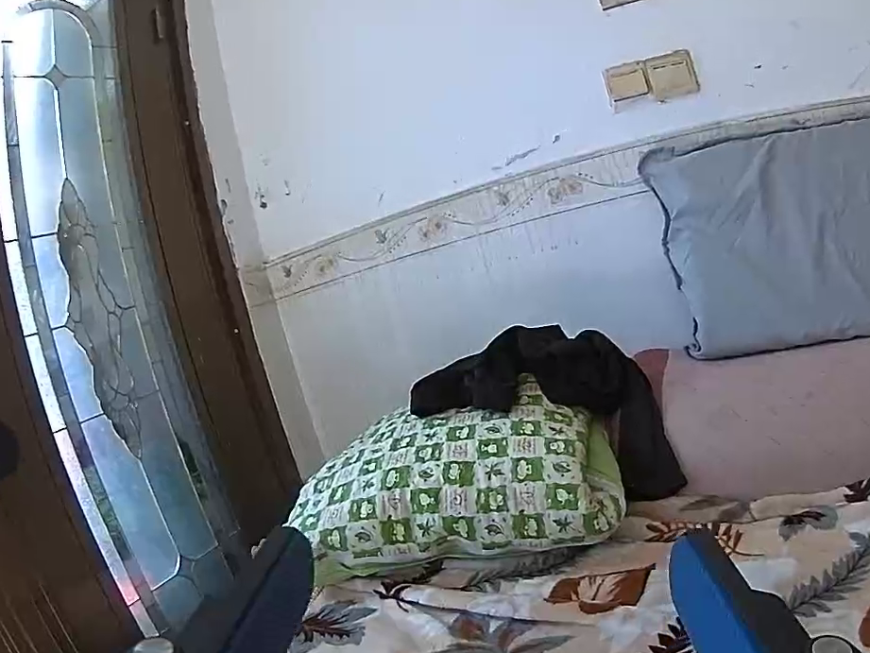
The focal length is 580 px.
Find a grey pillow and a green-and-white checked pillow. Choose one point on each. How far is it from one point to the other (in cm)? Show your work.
Grey pillow: at (845, 230), depth ≈ 79.5 cm
Green-and-white checked pillow: at (473, 482), depth ≈ 79.6 cm
Difference in the image plane ≈ 71.5 cm
Depth difference = 79.6 - 79.5 = 0.1 cm
Total distance = √(difference in the image plane² + depth difference²) = √(71.5² + 0.1²) = 71.5 cm
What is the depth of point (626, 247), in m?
1.071
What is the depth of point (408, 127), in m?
1.177
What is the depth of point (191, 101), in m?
1.229
